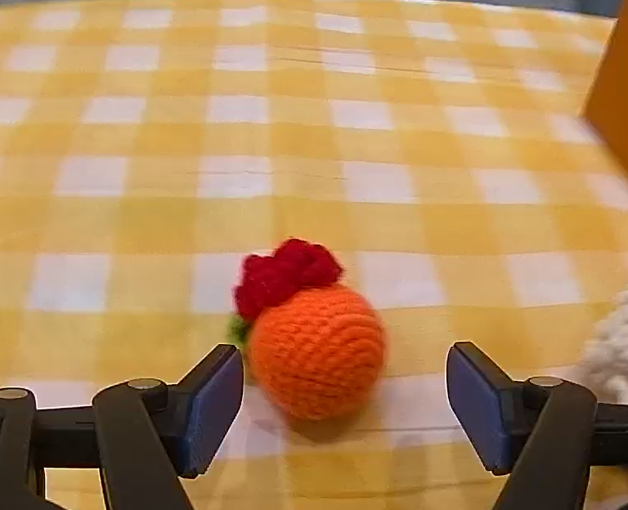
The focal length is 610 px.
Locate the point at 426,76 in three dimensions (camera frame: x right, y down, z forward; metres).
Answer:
(0.066, -0.105, 0.344)

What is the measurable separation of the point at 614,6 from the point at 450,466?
5.310 feet

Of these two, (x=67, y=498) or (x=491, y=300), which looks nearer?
(x=67, y=498)

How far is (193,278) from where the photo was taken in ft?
0.75

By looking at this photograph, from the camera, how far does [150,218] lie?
246mm

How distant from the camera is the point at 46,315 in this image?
0.685ft

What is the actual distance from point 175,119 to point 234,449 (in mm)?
176

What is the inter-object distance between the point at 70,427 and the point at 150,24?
0.33 meters

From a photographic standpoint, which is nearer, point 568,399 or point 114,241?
point 568,399

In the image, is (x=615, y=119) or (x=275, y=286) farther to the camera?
(x=615, y=119)

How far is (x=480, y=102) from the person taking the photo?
331mm

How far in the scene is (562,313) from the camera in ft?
0.76

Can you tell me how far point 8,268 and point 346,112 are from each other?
0.18 metres

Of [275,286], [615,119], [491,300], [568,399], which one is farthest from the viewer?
[615,119]

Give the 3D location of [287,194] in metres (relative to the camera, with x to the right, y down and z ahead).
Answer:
(-0.012, -0.026, 0.264)

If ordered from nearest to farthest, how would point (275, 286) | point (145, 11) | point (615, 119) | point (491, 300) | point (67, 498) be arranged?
point (67, 498) < point (275, 286) < point (491, 300) < point (615, 119) < point (145, 11)

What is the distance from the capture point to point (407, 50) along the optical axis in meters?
0.37

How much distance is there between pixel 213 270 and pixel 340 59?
0.583 ft

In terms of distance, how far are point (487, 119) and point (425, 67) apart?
0.193 feet

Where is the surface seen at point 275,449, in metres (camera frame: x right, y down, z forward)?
(-0.012, 0.061, 0.184)

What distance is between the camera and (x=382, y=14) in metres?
0.40

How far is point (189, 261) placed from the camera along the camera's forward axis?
0.23 m

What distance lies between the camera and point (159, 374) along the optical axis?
198mm
